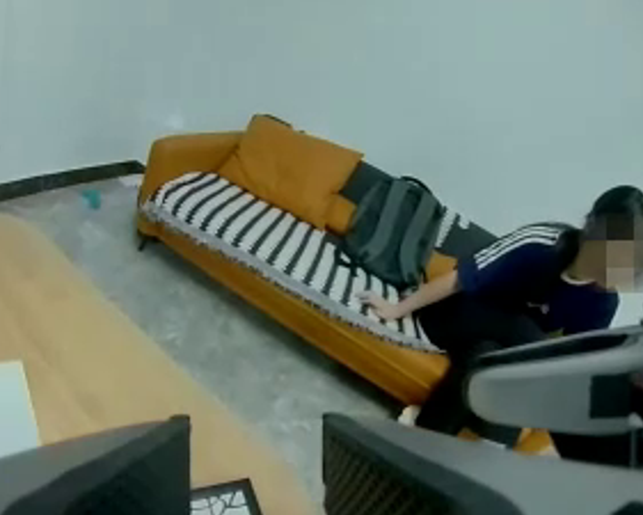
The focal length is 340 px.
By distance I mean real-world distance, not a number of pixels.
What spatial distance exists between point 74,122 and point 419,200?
1.59m

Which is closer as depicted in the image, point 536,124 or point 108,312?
point 108,312

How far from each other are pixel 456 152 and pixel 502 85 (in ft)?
1.05

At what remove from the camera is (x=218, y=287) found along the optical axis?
4.534 ft

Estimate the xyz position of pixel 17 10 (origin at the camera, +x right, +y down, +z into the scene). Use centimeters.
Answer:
(-106.0, -91.8, 77.2)

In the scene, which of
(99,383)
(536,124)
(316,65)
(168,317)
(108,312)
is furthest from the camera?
(316,65)

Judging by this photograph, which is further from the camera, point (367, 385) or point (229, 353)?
point (367, 385)

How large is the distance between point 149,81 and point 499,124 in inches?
66.24

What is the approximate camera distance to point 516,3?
1.10 metres

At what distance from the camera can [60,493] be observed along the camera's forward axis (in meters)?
0.05

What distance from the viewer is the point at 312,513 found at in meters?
0.41

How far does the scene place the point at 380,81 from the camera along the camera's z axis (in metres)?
1.37

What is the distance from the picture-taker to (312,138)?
1.39 meters

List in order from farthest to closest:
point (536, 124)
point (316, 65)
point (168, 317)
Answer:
point (316, 65) → point (536, 124) → point (168, 317)

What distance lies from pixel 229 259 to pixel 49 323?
67.6 centimetres

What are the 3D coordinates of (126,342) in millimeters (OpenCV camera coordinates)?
(-312, 142, 494)

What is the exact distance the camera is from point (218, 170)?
138.3cm

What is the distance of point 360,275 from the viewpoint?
3.922 ft

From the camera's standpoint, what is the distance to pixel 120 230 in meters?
1.38

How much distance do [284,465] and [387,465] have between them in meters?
0.46

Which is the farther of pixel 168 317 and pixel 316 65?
pixel 316 65

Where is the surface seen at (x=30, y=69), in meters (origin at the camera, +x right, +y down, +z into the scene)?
(-1.123, -0.762, 0.955)

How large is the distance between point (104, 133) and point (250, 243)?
114.1 centimetres
